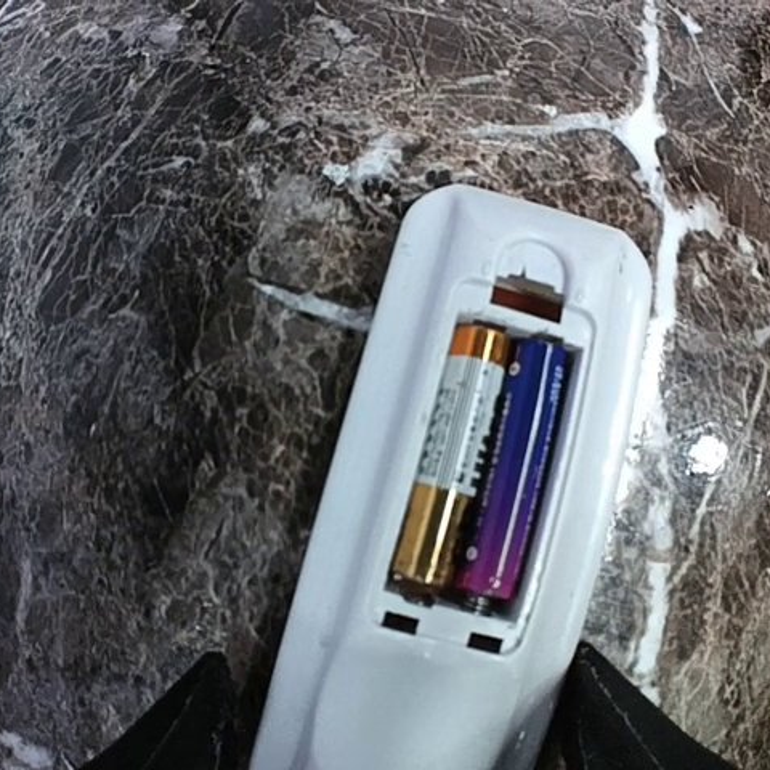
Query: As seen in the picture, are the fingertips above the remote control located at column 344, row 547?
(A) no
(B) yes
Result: (A)
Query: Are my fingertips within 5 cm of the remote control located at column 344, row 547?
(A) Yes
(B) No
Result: (A)
